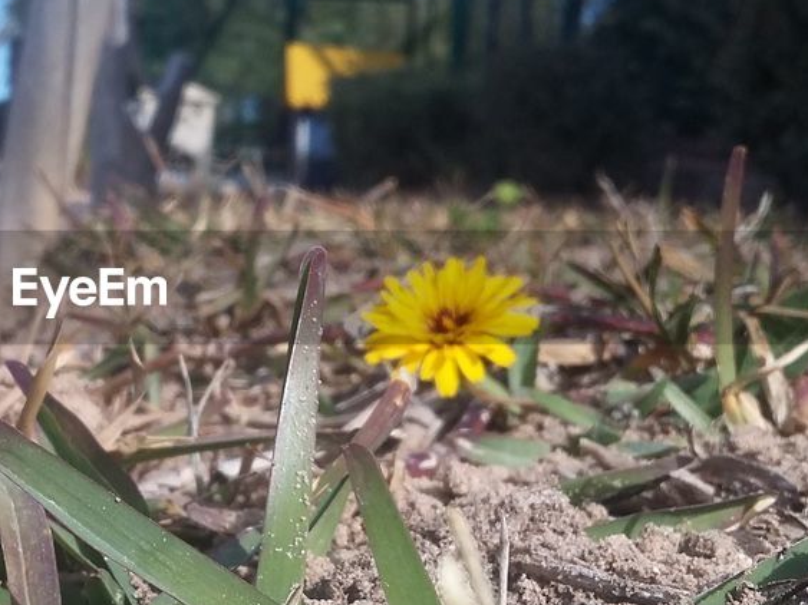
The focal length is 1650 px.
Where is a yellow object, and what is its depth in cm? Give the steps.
Position in the image: (448, 321)
Endpoints: (368, 337), (534, 301)
Size in the image = sqrt((534 - 368)^2 + (337 - 301)^2) = 170 px
True size: about 2.9 cm
Distance from the camera = focal length * true size / size in the image = 1650 * 2.9 / 170 = 28.1 cm
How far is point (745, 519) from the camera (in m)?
0.238
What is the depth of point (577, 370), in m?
0.341
